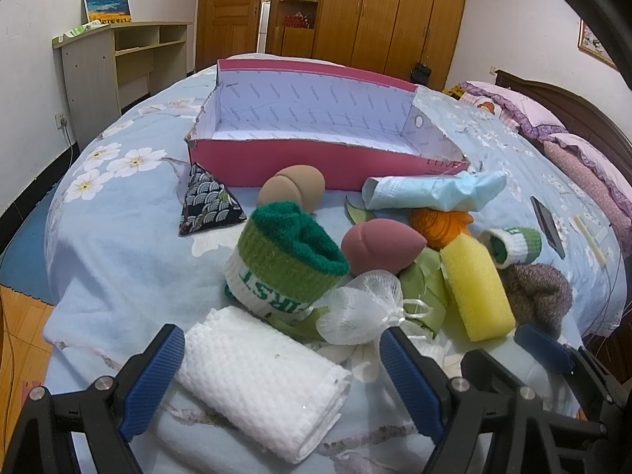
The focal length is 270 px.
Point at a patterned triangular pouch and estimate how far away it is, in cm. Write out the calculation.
Position in the image: (210, 207)
Opposite edges: (199, 164), (213, 229)
Apparent size = sqrt((213 - 199)**2 + (229 - 164)**2) = 66 px
True size ~ 4.8 cm
Depth = focal length * true size / apparent size = 270 * 4.8 / 66 = 19.6 cm
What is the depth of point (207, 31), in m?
2.349
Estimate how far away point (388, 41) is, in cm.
202.8
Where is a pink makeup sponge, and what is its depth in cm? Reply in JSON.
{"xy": [378, 246], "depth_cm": 14.5}
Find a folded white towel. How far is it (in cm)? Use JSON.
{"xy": [264, 385], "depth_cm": 9.0}
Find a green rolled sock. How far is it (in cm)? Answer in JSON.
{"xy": [286, 262], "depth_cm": 11.4}
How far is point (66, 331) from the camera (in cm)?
12.3
